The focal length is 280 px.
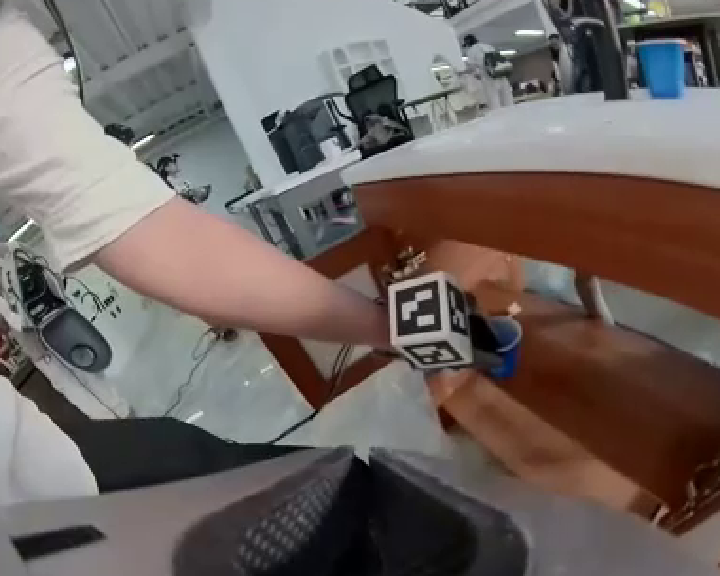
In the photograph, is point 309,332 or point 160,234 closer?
point 160,234

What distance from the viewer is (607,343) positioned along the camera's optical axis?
1.219ft

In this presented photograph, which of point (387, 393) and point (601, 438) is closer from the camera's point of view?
point (601, 438)

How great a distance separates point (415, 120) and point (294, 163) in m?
1.88

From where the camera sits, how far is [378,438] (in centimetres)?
89.5

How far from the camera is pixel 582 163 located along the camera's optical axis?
0.482 feet

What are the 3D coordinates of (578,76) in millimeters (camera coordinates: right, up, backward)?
(1303, 1305, -1263)

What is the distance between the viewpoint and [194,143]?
406.3 cm

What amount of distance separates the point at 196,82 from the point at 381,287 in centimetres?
498.0

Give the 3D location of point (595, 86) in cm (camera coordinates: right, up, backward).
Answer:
(127.8, 113.6, -112.6)

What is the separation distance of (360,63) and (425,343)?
429.8cm

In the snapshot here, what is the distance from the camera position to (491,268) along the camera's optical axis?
0.67m

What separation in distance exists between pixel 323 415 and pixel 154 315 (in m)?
3.48

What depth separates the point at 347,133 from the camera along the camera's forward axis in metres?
2.50

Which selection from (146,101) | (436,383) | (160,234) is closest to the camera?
(160,234)

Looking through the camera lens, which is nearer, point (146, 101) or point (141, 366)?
point (141, 366)

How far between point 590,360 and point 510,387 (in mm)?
136

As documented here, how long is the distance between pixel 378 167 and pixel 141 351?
327.0 centimetres

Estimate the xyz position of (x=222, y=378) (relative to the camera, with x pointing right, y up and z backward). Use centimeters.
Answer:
(-82.5, -53.0, -157.2)

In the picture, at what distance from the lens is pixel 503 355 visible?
14.42 inches

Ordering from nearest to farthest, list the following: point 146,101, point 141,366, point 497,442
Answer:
1. point 497,442
2. point 141,366
3. point 146,101

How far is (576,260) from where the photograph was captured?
0.591ft

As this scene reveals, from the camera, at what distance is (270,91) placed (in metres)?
2.90
